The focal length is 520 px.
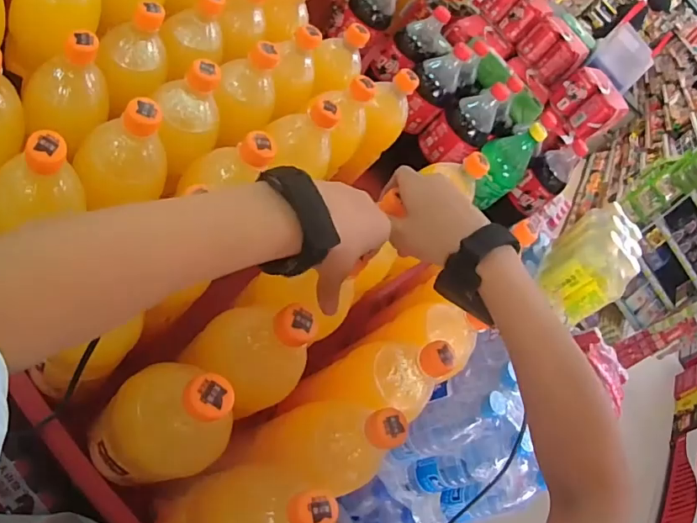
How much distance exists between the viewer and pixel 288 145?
20.77 inches

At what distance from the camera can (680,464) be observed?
2.573 meters

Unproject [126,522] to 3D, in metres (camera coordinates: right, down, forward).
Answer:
(-0.200, 0.262, 0.419)

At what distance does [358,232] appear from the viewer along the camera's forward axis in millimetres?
361

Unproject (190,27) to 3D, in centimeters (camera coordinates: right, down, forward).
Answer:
(-16.8, -24.9, 49.5)

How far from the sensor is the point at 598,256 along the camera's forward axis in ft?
2.484

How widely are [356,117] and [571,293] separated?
47.1 centimetres

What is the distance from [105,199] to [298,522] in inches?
11.49

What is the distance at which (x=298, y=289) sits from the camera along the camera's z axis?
1.494ft

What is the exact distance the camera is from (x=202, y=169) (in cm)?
45.7

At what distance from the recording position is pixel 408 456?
62.1 cm

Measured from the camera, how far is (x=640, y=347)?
249.8 cm

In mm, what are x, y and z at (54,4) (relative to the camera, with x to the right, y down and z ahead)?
(-257, -219, 358)

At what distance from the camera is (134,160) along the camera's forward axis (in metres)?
0.389
